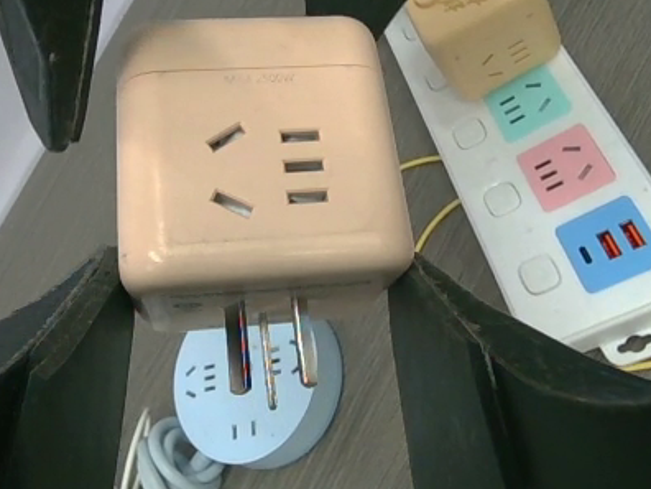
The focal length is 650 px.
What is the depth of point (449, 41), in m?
0.295
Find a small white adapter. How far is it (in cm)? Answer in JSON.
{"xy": [232, 427], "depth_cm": 35.3}
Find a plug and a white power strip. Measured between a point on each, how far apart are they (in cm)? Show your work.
Plug: at (480, 13), depth ~ 28.6 cm
White power strip: at (590, 252), depth ~ 27.4 cm
Offset across the image ~ 11.4 cm
Depth offset = 28.6 - 27.4 = 1.2 cm
Distance = sqrt(offset across the image**2 + depth offset**2) = sqrt(11.4**2 + 1.2**2) = 11.5 cm
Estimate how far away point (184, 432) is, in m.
0.368
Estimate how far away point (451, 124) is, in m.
0.338
